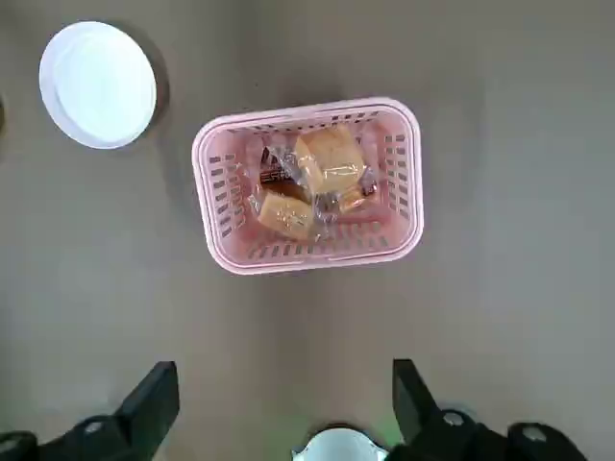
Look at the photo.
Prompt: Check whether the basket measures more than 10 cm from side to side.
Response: Yes

